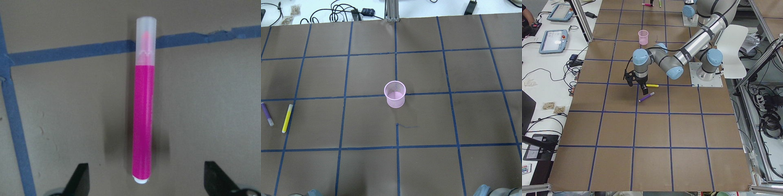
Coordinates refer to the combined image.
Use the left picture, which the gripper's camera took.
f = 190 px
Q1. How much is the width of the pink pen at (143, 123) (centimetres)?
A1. 1.5 centimetres

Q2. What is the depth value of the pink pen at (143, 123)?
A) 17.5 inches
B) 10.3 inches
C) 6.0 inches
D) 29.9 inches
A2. C) 6.0 inches

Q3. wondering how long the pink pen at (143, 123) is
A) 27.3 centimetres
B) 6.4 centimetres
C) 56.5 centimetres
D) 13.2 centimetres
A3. D) 13.2 centimetres

